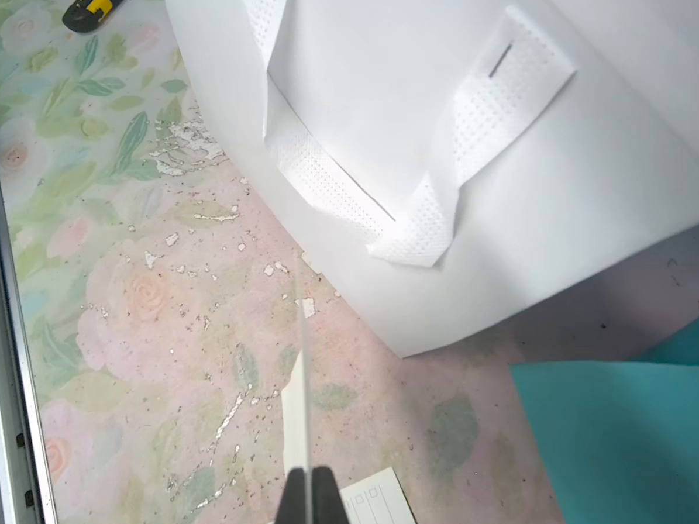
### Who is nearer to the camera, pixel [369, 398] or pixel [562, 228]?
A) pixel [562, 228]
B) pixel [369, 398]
A

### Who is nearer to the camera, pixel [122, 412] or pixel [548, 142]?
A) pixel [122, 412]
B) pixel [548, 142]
B

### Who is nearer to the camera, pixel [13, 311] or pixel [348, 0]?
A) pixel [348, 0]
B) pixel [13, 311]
A

